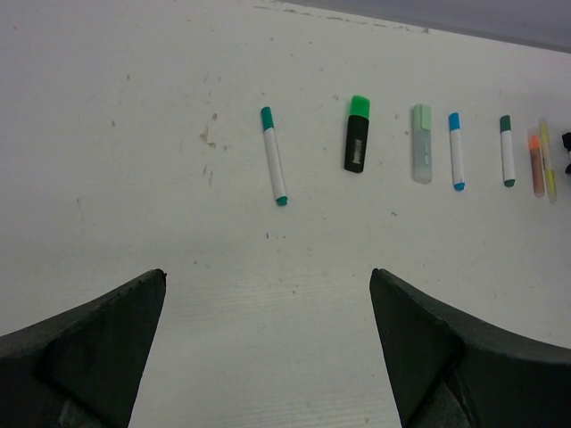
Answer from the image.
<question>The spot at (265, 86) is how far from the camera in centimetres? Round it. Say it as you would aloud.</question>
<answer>Forty-three centimetres</answer>
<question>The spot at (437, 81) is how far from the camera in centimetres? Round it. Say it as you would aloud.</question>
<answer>Fifty-two centimetres</answer>
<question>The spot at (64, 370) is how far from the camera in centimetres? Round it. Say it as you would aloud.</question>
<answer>Eight centimetres</answer>
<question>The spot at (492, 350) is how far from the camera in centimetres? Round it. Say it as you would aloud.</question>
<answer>Seven centimetres</answer>
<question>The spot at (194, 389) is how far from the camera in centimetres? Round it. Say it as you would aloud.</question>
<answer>Thirty centimetres</answer>
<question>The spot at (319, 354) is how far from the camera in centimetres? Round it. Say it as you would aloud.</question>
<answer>Thirty-four centimetres</answer>
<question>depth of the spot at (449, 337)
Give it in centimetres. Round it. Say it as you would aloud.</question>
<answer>Eight centimetres</answer>
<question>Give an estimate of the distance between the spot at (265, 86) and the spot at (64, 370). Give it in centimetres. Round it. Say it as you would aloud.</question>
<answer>Forty centimetres</answer>
